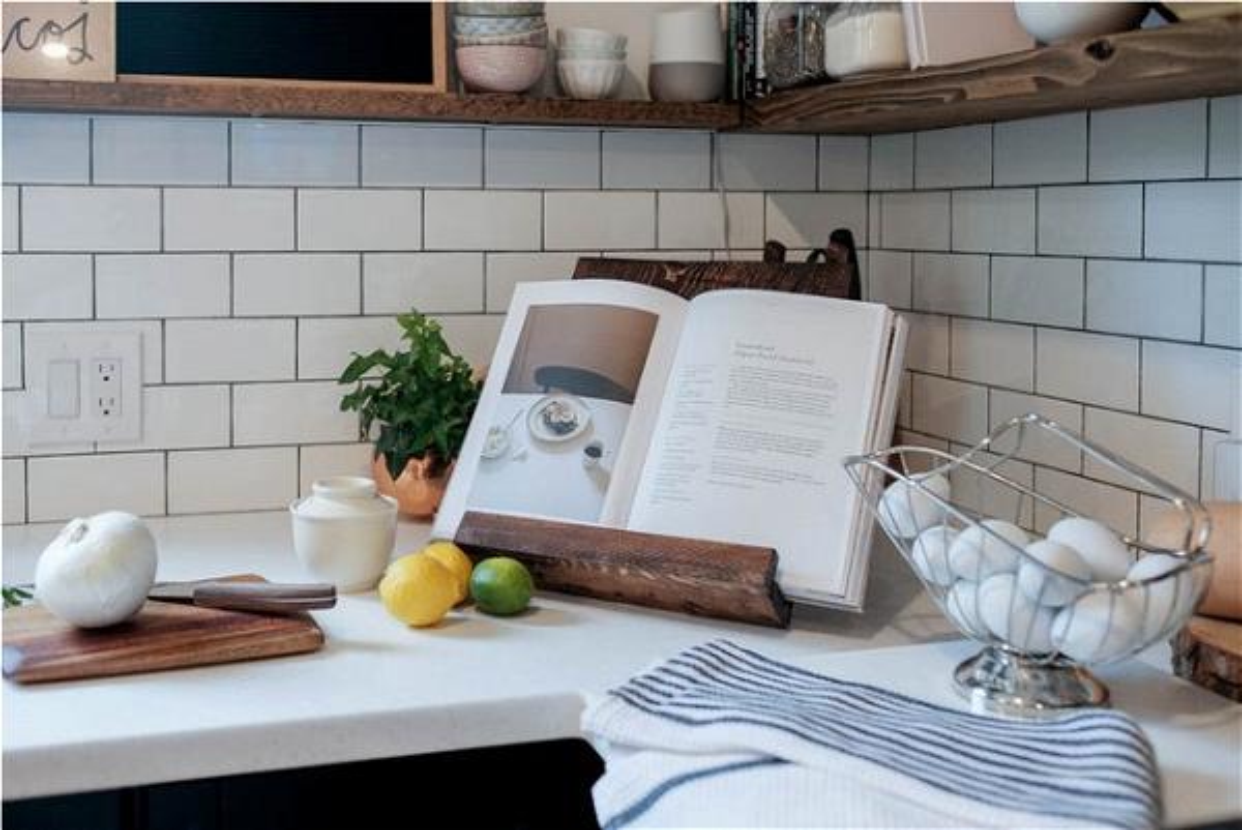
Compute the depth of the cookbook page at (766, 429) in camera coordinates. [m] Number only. 2.19
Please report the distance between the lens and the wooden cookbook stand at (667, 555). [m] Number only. 2.14
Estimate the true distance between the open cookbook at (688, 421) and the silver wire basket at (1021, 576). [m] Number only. 0.47
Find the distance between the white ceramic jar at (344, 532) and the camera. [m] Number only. 2.19
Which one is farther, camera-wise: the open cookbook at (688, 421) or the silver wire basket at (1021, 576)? open cookbook
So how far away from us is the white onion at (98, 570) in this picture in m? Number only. 2.00
